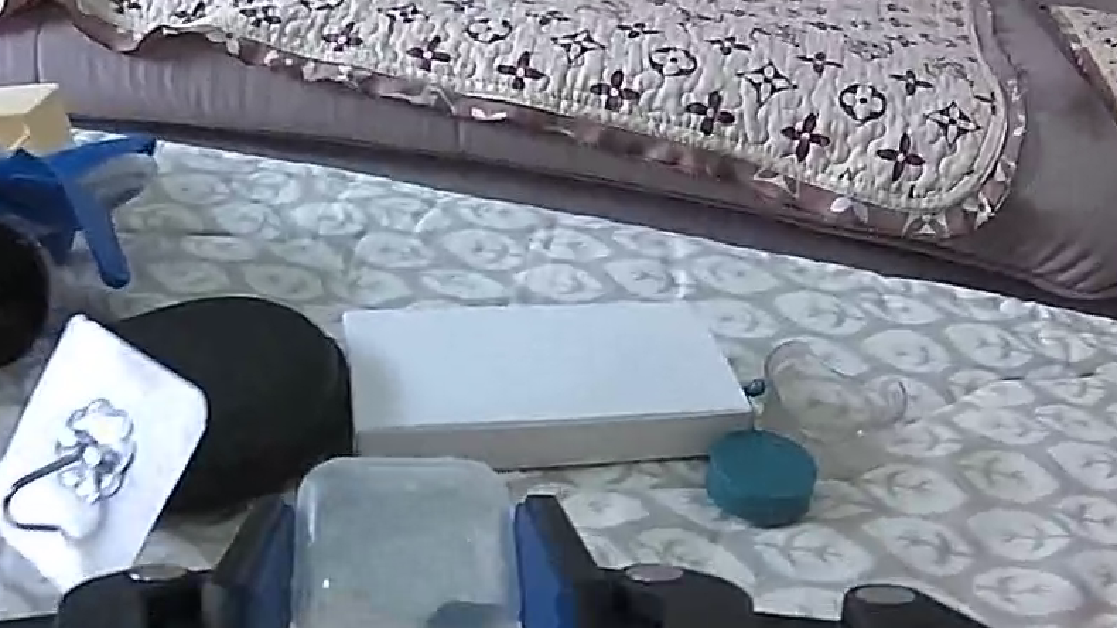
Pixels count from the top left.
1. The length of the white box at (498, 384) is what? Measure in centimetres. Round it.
9 cm
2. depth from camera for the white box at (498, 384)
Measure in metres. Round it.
0.23 m
